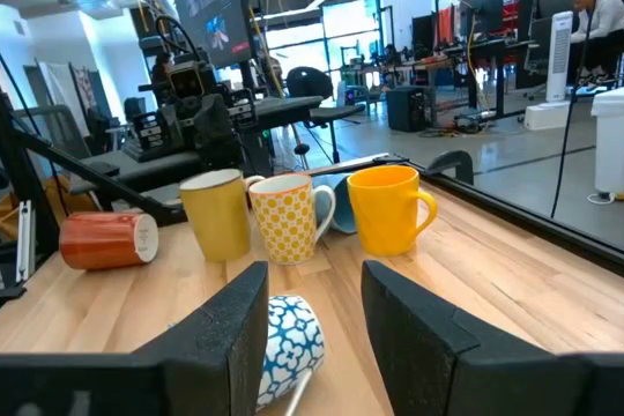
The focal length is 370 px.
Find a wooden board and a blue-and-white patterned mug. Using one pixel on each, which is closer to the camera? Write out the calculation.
Wooden board: at (536, 290), depth ~ 36.6 cm
Blue-and-white patterned mug: at (295, 342), depth ~ 27.7 cm
Compare the depths: 27.7 < 36.6
Answer: blue-and-white patterned mug
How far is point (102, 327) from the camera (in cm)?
44.5
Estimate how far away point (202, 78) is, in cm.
56.4
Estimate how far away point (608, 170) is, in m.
2.370
